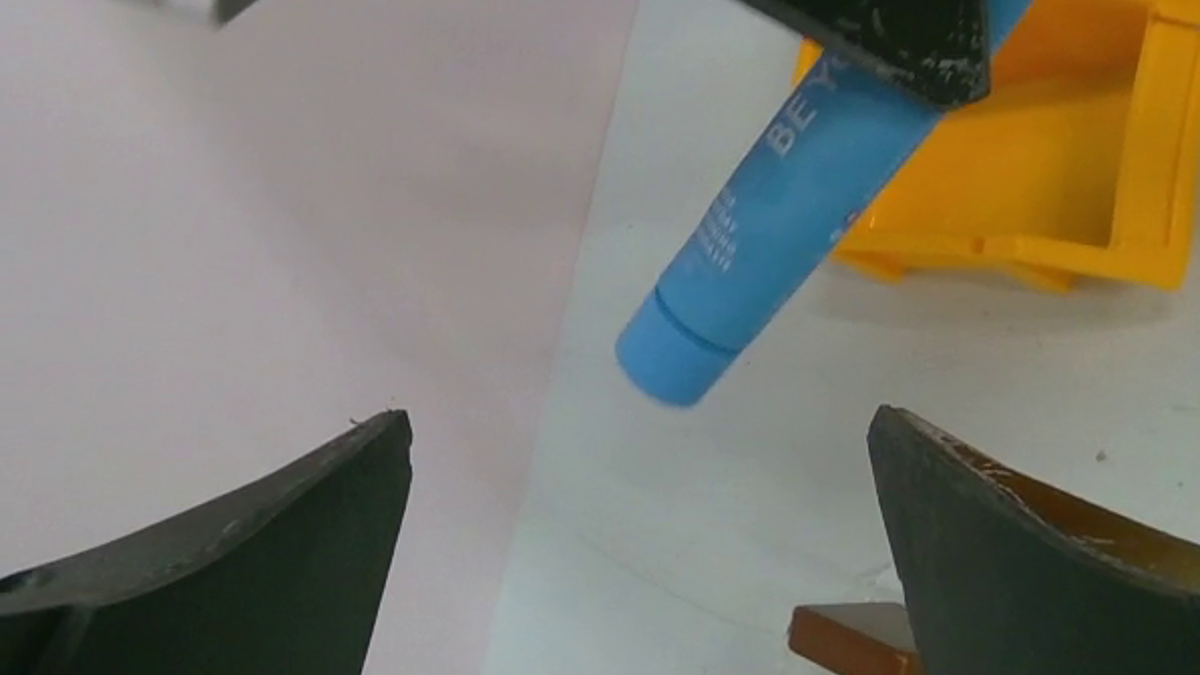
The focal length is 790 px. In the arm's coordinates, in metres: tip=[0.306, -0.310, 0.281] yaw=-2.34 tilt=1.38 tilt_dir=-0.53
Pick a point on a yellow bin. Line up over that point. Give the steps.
Yellow bin: pixel (1060, 177)
Spot straight below the gripper: (1172, 503)
Gap right in the picture: about -0.012 m
Gap up in the picture: about 0.151 m
Picture right, in the arm's axes = (cos(yaw), sin(yaw)) = (cos(-2.34), sin(-2.34)) = (-0.696, -0.718)
Picture up, in the arm's axes = (-sin(yaw), cos(yaw)) = (0.718, -0.696)
Move = gap right * picture right + gap up * picture up = -0.012 * (-0.696, -0.718) + 0.151 * (0.718, -0.696) = (0.117, -0.096) m
Goal = tip + move = (0.306, -0.310) + (0.117, -0.096) = (0.423, -0.406) m
Distance to move = sqrt(0.117^2 + (-0.096)^2) = 0.151 m
Lined up to begin with (within 0.02 m)? 0.151 >= 0.02, so no
